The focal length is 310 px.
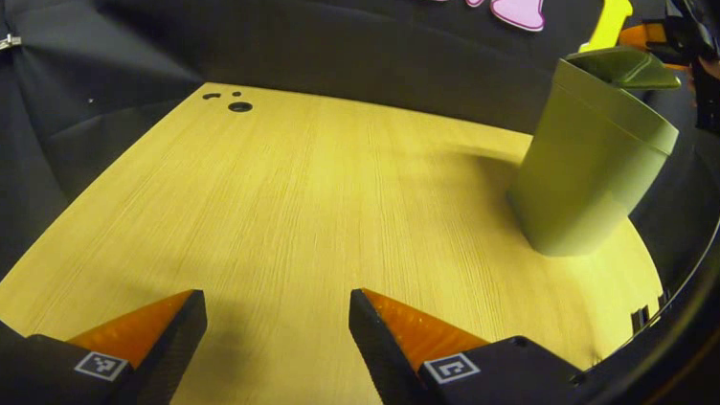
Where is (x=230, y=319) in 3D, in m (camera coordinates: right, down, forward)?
(-0.117, 0.135, 0.263)

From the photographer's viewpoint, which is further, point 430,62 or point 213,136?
point 430,62

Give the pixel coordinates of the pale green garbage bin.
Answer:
(586,176)

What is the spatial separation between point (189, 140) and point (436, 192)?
44.7cm

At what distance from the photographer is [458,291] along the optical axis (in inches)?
14.40

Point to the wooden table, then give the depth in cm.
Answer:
(285, 210), 40.3 cm

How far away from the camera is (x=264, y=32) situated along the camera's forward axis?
53.0cm

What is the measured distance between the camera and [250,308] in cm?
27.9

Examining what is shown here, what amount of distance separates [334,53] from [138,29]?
0.46m

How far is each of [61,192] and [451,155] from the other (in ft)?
2.97

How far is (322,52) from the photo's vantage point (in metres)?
0.59

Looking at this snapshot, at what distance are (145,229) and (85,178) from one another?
461 mm

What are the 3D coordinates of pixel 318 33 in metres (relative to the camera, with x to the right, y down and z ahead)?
(-0.068, -0.398, 0.549)

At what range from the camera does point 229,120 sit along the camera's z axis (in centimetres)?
55.3

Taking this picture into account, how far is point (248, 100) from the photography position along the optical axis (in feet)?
2.10

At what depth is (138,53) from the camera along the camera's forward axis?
0.47 metres

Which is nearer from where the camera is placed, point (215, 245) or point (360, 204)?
point (215, 245)

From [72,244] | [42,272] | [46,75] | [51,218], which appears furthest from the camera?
[51,218]

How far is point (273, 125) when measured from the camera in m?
0.57
